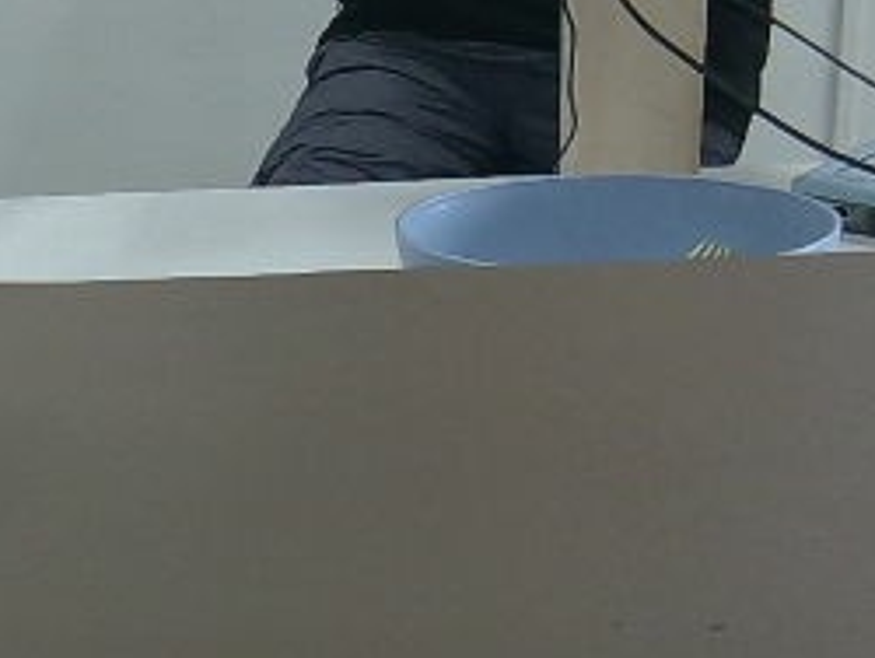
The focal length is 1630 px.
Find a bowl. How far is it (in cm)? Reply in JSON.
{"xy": [561, 218], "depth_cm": 81.9}
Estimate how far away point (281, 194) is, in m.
1.30
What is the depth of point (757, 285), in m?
0.61
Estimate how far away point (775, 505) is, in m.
0.42
